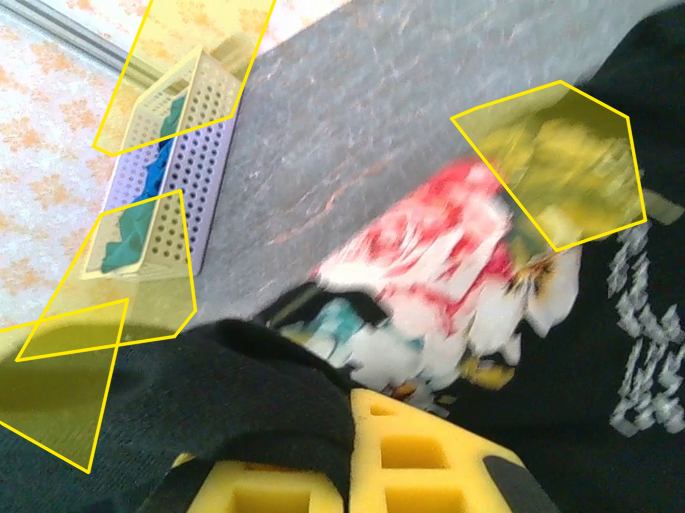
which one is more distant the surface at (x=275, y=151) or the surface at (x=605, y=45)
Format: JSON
{"answer": "surface at (x=275, y=151)"}
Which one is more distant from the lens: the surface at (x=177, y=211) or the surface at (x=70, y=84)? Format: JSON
{"answer": "surface at (x=70, y=84)"}
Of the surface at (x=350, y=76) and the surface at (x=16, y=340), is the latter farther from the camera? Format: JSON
{"answer": true}
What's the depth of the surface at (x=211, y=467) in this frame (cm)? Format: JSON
{"answer_cm": 6.1}
